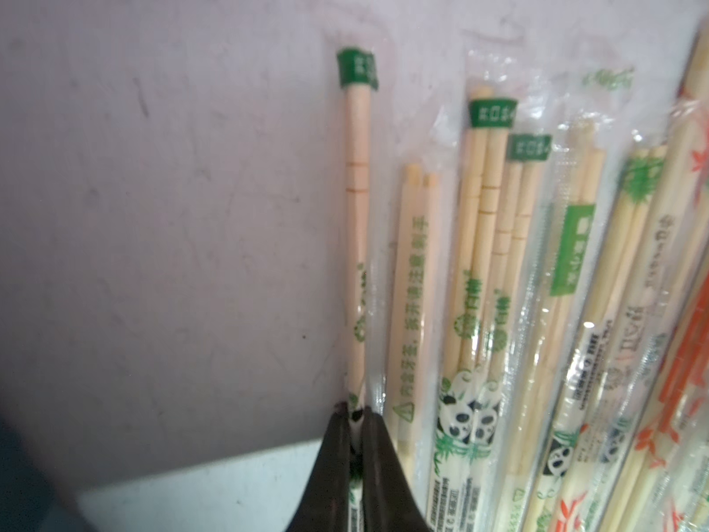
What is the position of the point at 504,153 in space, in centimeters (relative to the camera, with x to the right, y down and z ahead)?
(3.9, -2.8, 7.8)

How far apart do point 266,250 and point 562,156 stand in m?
0.083

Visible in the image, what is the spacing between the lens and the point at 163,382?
0.078m

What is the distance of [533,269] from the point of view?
0.300 ft

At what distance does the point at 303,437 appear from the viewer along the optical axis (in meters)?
0.094

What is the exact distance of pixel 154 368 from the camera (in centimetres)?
7.6

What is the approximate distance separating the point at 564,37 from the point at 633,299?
0.278ft

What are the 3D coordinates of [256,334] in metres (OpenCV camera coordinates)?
(-0.026, 0.017, 0.079)

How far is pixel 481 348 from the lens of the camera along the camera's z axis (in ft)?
0.317

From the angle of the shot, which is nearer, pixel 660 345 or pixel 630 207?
pixel 630 207

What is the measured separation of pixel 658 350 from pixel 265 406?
0.482 feet

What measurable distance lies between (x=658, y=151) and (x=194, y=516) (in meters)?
0.177

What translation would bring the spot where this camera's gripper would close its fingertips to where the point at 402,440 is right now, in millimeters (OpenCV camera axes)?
(16, 5, 3)

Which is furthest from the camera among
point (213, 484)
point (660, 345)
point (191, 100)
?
point (660, 345)

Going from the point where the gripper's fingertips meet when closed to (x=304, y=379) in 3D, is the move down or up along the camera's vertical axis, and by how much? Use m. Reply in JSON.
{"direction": "up", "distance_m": 0.018}

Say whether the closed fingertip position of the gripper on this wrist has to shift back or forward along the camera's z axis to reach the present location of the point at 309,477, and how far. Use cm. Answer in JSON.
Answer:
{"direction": "back", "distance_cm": 2.7}

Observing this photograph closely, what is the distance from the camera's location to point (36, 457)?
76 mm

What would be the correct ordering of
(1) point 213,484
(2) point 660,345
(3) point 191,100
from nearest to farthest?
(3) point 191,100, (1) point 213,484, (2) point 660,345

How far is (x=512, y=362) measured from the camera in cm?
10.2

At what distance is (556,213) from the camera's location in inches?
3.39

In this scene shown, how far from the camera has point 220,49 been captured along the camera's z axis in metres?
0.058

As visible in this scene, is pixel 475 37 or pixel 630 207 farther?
pixel 630 207

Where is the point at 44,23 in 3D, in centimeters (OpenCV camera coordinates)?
(-5.5, -4.0, 5.2)

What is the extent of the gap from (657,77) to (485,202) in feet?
0.189

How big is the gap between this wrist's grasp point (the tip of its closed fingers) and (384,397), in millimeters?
14

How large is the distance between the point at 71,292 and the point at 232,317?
35mm

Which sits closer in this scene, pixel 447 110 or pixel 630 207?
pixel 447 110
